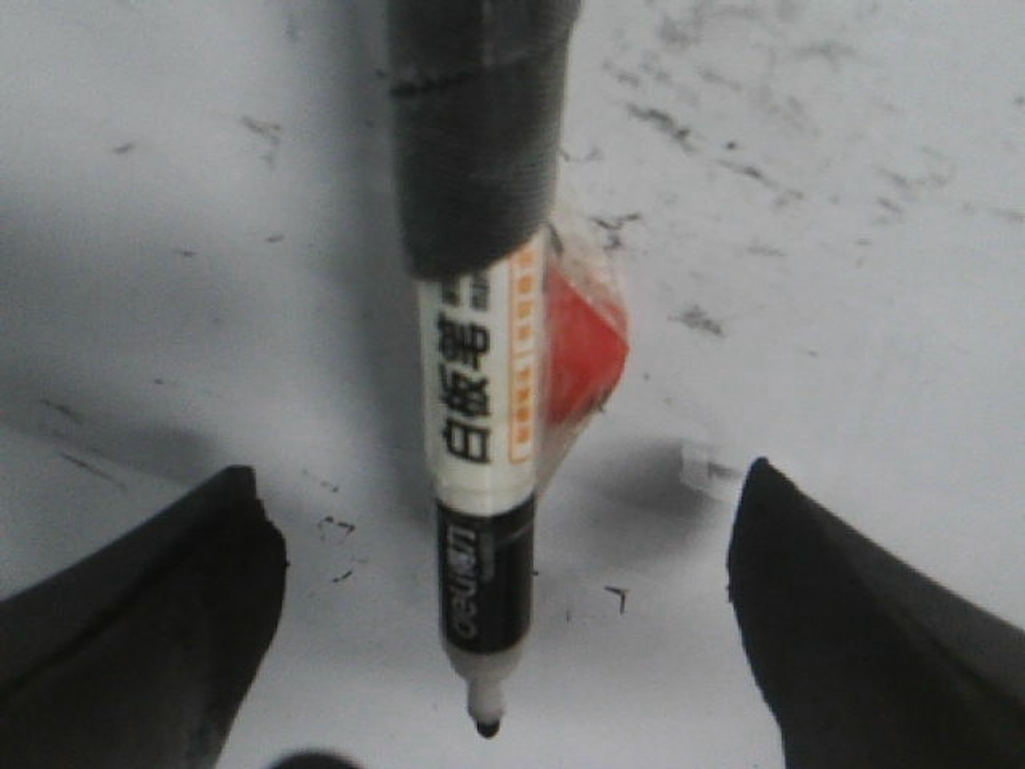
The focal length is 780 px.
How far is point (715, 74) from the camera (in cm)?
9.8
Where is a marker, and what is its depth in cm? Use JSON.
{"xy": [482, 319], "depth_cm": 9.0}
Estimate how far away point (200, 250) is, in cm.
11.9
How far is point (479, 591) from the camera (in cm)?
11.2
